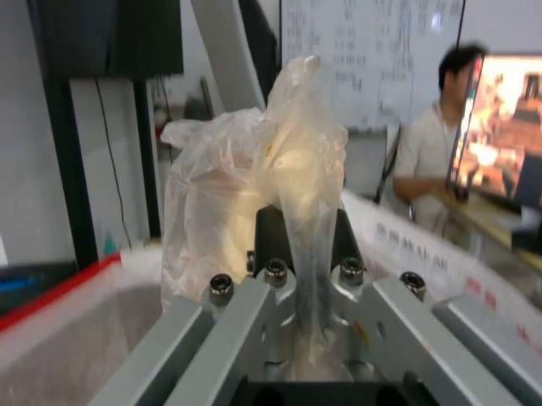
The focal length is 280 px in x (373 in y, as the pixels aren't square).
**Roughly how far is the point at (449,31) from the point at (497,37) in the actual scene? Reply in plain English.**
The point at (449,31) and the point at (497,37) are 50.4 cm apart.

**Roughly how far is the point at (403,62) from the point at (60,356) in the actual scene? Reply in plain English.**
The point at (403,62) and the point at (60,356) are 300.5 cm apart.

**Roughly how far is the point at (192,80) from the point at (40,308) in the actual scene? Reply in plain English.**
The point at (192,80) and the point at (40,308) are 243.2 cm apart.

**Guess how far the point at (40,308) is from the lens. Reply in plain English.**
From the viewpoint of this photo, the point at (40,308) is 21.3 cm away.

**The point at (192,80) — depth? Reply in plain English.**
The point at (192,80) has a depth from the camera of 242.0 cm.

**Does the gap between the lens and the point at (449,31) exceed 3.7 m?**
no

